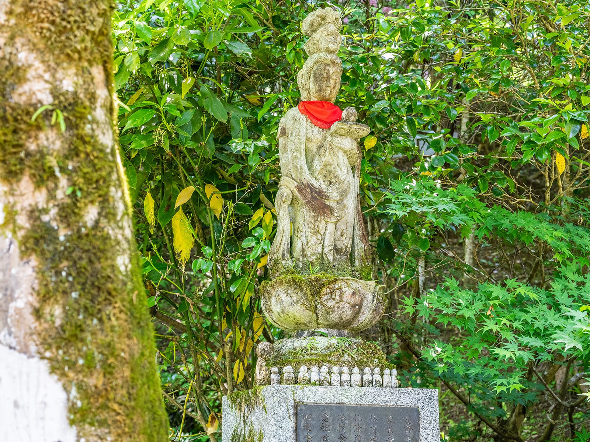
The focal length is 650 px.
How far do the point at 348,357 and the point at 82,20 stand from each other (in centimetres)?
222

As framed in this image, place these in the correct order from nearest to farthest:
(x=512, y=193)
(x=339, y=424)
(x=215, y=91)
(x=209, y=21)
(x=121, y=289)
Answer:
(x=121, y=289) → (x=339, y=424) → (x=209, y=21) → (x=215, y=91) → (x=512, y=193)

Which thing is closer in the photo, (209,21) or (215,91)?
(209,21)

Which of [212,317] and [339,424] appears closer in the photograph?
[339,424]

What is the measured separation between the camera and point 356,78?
4.62 meters

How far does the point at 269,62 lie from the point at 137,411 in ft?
12.7

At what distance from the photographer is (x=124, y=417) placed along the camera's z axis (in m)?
1.68

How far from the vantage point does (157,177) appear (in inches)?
190

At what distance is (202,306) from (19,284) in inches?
193

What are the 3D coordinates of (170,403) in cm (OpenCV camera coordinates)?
(-124, 181, 638)

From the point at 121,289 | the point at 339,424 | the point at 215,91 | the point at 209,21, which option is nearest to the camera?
the point at 121,289

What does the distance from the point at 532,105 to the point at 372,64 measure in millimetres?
1253

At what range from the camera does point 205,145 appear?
14.5 ft

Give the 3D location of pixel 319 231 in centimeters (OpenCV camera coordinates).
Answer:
(14, 6, 376)

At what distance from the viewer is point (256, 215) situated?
448cm

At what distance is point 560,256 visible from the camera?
4.33 meters

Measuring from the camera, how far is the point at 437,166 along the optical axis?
4827 mm

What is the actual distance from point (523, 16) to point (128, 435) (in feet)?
15.5

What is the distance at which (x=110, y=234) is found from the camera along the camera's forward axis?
175cm

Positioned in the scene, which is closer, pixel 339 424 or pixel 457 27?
pixel 339 424

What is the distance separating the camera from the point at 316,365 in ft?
10.9

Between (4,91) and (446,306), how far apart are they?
371 cm

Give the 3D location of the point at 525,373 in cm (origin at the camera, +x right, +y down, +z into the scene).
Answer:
(190, 126, 535)
